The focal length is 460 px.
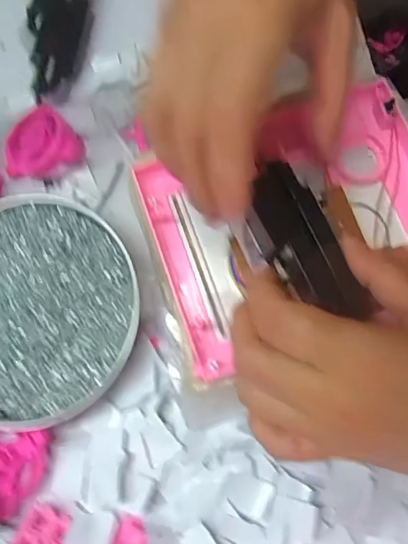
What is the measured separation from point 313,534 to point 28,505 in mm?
167

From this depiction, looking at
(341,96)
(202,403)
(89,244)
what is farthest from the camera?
(89,244)

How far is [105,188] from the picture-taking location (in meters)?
0.318

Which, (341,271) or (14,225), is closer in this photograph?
(341,271)

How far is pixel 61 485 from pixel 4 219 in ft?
0.555

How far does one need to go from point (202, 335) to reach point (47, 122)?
0.181 m

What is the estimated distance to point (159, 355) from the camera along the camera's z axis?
0.289 m

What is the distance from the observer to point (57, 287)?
29.5cm

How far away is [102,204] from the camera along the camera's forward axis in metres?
0.316

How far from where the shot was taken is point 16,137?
1.019 ft

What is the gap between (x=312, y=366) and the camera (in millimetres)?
185

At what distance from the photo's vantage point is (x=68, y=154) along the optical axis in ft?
1.013

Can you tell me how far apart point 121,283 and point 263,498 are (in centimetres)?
15.3

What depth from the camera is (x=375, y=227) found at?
0.889ft

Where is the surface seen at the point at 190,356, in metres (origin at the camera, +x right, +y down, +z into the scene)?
(-0.008, 0.048, 0.259)

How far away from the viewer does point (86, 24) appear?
13.54 inches

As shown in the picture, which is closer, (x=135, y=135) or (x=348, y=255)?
(x=348, y=255)

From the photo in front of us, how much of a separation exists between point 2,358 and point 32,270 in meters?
0.058

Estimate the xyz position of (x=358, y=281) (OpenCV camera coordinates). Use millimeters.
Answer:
(75, 5, 222)

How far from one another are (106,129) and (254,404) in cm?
21.7

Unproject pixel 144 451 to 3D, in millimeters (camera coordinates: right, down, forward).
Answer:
(-36, 108, 274)

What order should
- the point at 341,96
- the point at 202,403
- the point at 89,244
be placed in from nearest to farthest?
1. the point at 341,96
2. the point at 202,403
3. the point at 89,244
